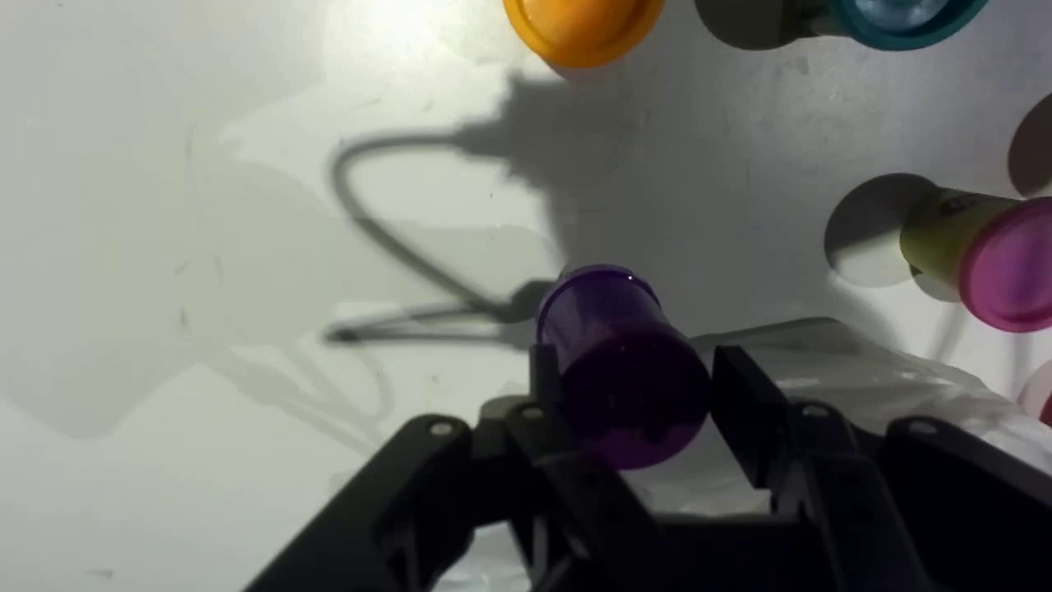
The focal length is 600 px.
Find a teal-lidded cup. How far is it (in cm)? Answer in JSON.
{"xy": [897, 25], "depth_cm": 18.9}
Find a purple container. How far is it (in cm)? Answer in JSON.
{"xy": [634, 372], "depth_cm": 15.9}
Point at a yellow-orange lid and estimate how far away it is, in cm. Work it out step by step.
Location: (579, 31)
Opposite edges: (517, 33), (647, 33)
Apparent span = 647 - 517 = 130 px
Physical span ≈ 4.0 cm
Distance = focal length · physical span / apparent span = 600 · 4.0 / 130 = 18.5 cm
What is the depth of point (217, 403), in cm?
29.9
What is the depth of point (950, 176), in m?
0.260
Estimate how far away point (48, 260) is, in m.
0.271
